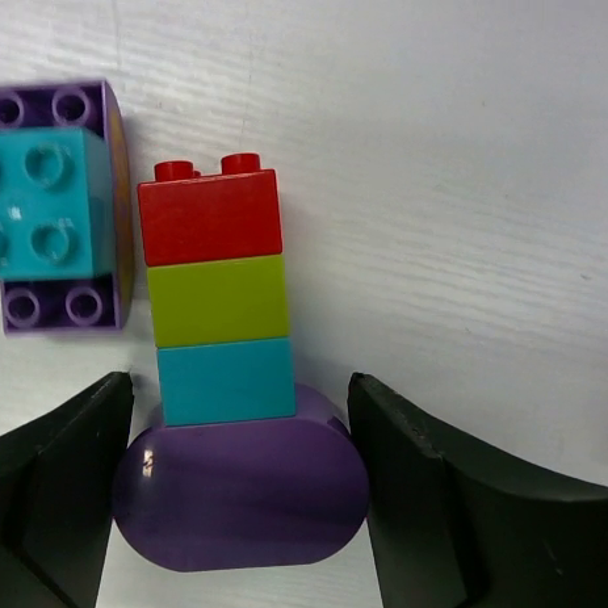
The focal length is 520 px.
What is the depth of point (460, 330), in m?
0.148
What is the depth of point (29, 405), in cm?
15.6
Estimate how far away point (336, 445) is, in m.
0.119
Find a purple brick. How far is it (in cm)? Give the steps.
Position in the image: (40, 305)
Edges: (3, 309), (117, 301)
Apparent span = √((117 - 3)² + (309 - 301)²) = 114 px
True span ≈ 2.8 cm
Depth = focal length · true span / apparent span = 520 · 2.8 / 114 = 12.8 cm
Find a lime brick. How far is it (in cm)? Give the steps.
Position in the image: (218, 301)
Edges: (152, 308), (285, 295)
Apparent span = √((285 - 152)² + (308 - 295)²) = 134 px
True span ≈ 3.0 cm
Depth = focal length · true span / apparent span = 520 · 3.0 / 134 = 11.6 cm
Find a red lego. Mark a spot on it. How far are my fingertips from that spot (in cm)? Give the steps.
Where the fingertips would meet: pixel (238, 385), depth ≈ 14.9 cm
Red lego: pixel (197, 217), depth ≈ 11.6 cm
Forward = object depth - fingertip depth = 11.6 - 14.9 = -3.3 cm
Right of the fingertips ≈ -0.9 cm
Down from the fingertips ≈ -4.2 cm
Distance = √(forward² + right² + down²) = √((-3.3)² + (-0.9)² + (-4.2)²) = 5.4 cm
